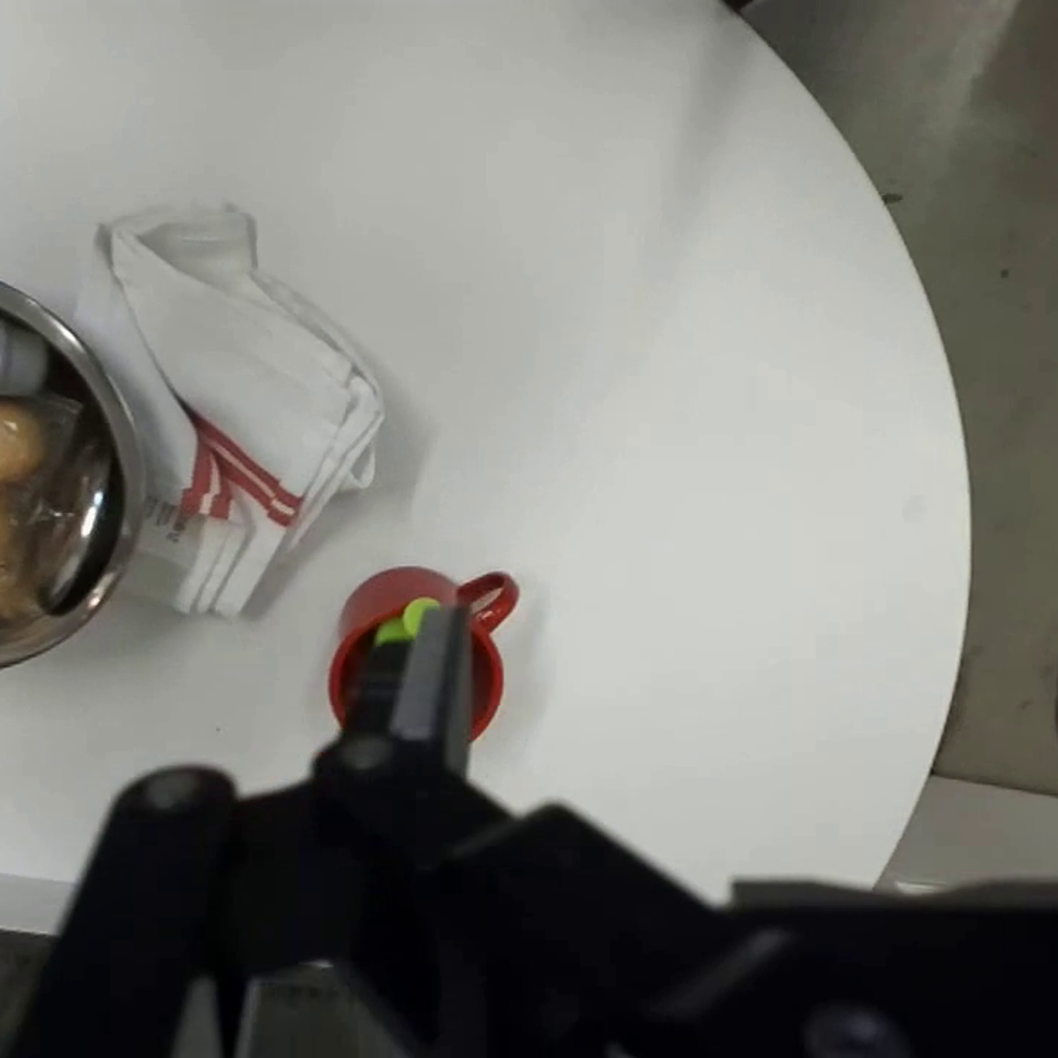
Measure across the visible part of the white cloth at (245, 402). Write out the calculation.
Physical size ≈ 17.5 cm
Edge pixels: (167, 209), (300, 536)
Apparent size = √((300 - 167)² + (536 - 209)²) = 353 px
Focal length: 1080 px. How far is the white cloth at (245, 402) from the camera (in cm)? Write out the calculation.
Depth = focal length × physical size / apparent size = 1080 × 17.5 / 353 = 53.5 cm
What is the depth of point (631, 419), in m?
0.635
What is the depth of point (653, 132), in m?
0.587
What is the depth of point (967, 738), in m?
1.584
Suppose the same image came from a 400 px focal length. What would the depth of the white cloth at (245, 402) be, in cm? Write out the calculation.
Depth = focal length × physical size / apparent size = 400 × 17.5 / 353 = 19.8 cm
